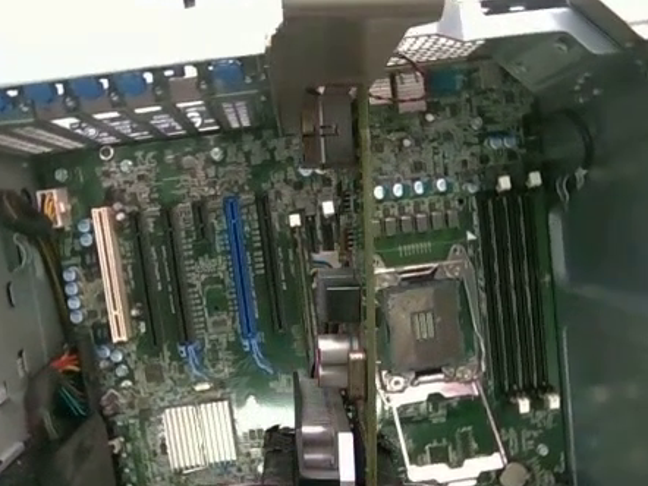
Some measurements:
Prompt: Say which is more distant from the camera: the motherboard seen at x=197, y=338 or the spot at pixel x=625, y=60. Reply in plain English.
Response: Probably the motherboard seen at x=197, y=338.

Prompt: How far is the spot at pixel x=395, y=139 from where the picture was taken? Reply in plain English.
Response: I'd say 15.2 in.

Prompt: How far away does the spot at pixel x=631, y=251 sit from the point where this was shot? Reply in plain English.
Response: Roughly 11.9 in.

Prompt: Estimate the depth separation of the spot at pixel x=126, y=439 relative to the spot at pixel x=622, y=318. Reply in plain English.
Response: Roughly 2.3 in farther from the camera.

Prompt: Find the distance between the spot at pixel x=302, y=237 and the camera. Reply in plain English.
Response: The depth is 14.9 in.

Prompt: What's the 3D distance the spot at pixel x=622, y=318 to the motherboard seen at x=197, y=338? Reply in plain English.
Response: approx 10.0 in

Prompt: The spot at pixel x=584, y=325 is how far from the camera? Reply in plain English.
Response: That's 14.4 in.

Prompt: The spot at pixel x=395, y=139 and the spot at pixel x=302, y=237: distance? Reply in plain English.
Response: About 3.5 in.

